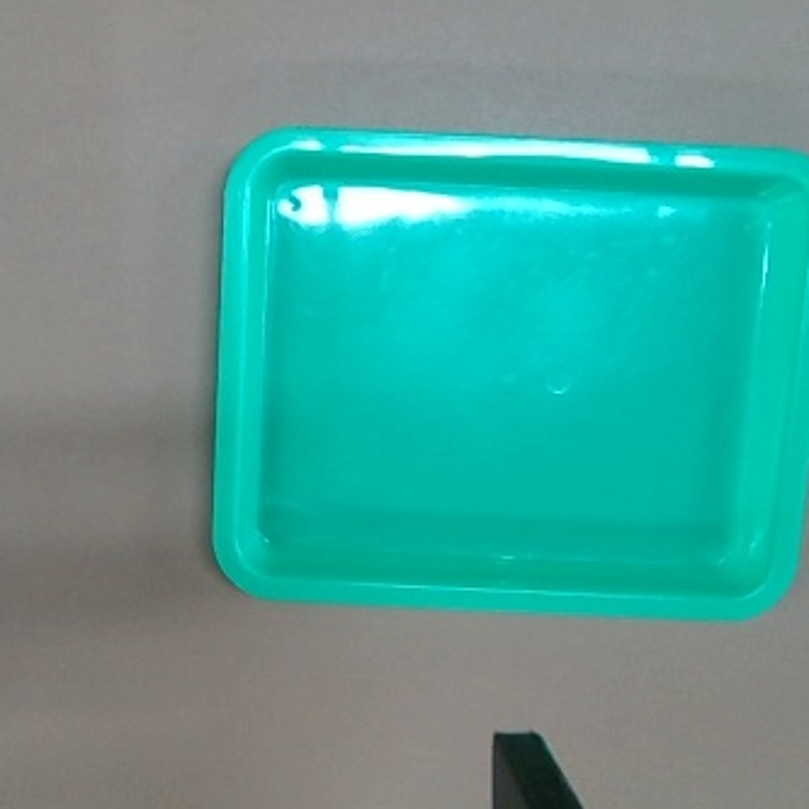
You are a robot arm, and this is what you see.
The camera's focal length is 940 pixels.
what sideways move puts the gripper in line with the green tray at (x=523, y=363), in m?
0.156 m to the right
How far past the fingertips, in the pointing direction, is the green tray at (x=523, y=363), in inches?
15.1 in
